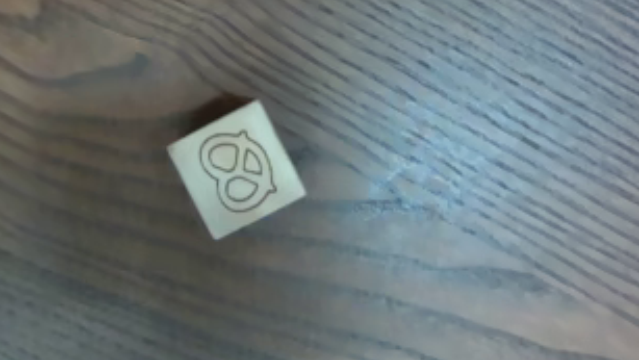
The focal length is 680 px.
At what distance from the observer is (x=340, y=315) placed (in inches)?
8.99

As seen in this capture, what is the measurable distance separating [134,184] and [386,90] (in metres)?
0.086

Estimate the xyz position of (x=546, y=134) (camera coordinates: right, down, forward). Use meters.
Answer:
(0.069, -0.014, 0.229)

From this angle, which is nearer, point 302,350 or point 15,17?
point 15,17

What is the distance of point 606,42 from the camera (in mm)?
228

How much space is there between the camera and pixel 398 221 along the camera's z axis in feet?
0.745

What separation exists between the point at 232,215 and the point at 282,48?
6.0 cm

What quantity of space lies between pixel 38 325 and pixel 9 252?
0.089ft

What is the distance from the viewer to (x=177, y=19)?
0.213 meters

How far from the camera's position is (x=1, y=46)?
0.207m

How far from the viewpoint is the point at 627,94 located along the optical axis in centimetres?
23.0

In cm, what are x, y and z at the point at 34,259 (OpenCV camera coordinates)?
(-9.6, 2.7, 21.5)

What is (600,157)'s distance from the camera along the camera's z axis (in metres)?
0.232

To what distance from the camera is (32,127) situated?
211mm

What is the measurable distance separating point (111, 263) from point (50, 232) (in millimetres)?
23

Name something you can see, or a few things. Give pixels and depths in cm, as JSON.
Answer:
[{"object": "pretzel cube", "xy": [236, 169], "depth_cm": 18.9}]
